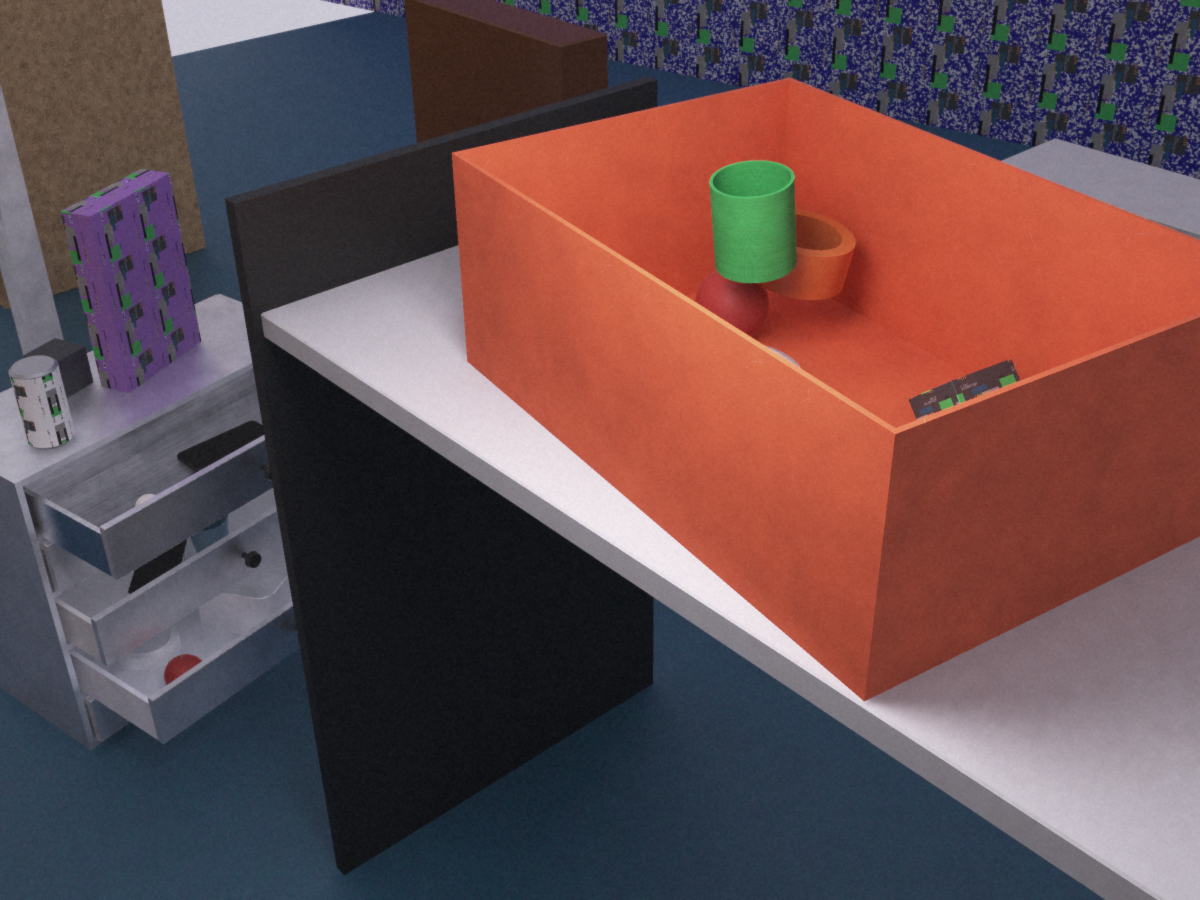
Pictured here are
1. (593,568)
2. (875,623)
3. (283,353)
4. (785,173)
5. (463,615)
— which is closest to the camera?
(875,623)

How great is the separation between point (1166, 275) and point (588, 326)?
47.3cm

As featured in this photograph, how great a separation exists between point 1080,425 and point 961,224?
1.300 ft

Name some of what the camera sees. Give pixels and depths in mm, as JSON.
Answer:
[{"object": "mug", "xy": [754, 222], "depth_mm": 1255}]

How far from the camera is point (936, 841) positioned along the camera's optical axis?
2007 millimetres

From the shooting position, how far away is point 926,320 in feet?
4.562

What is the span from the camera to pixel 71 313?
3.507 m

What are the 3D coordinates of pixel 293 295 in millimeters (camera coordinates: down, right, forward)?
(-170, -337, 1525)

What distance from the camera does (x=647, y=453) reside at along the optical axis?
1.138m

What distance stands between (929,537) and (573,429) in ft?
1.333

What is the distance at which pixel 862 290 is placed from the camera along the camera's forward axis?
1462mm

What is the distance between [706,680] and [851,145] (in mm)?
1136

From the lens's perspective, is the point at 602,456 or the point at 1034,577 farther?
the point at 602,456

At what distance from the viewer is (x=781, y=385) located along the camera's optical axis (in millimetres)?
946

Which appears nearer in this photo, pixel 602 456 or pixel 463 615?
pixel 602 456

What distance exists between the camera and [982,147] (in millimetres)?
4422

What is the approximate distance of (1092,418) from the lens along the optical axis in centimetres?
96.9

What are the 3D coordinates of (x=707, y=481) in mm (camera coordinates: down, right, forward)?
(24, 83, 1069)
